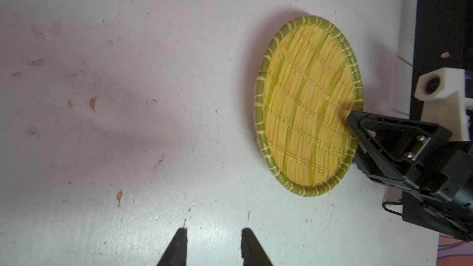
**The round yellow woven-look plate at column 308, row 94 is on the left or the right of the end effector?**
The answer is right.

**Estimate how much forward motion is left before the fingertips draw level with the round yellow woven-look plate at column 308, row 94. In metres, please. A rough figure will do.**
Around 0.14 metres to go.

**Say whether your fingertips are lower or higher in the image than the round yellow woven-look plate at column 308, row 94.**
In the image, the fingertips appear lower than the round yellow woven-look plate at column 308, row 94.

